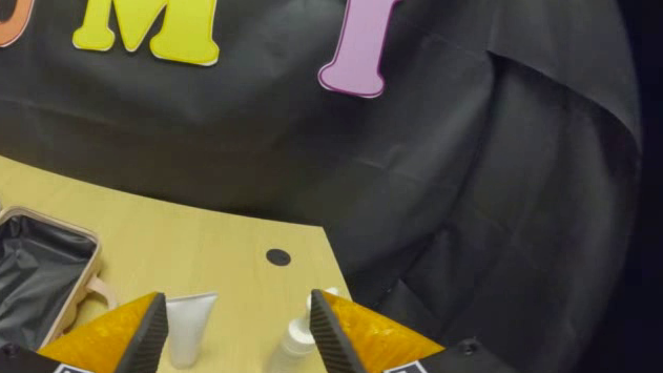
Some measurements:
Point (389, 152) and point (170, 213) differ in depth, and the closer of them is point (170, 213).
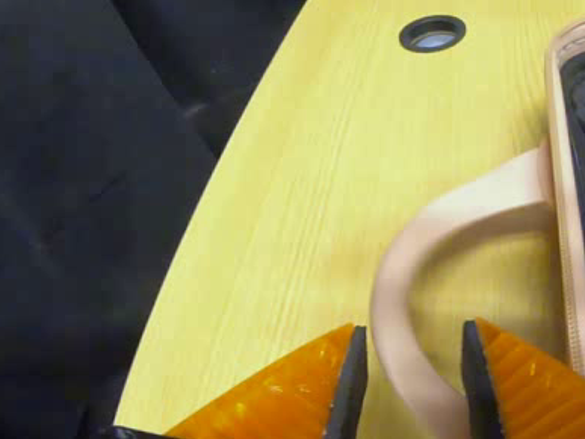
Point (83, 286) and point (248, 191) differ in depth, and the closer of them is point (248, 191).
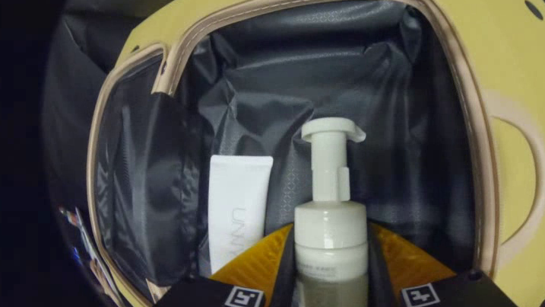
Point (319, 142) and point (400, 285) differ in depth, and the closer of them is point (400, 285).
